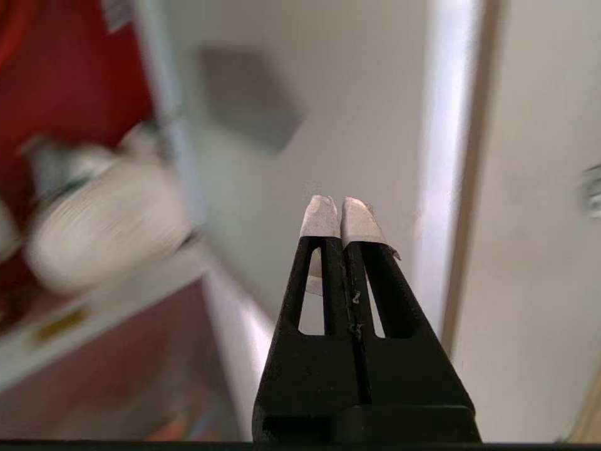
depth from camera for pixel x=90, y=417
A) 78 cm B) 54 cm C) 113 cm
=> A)
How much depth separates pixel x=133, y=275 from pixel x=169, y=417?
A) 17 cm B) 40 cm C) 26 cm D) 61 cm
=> A)
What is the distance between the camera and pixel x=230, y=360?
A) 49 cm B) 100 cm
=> B)
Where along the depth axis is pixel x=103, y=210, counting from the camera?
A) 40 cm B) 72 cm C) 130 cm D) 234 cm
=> B)
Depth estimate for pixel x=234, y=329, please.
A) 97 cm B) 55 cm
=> A)
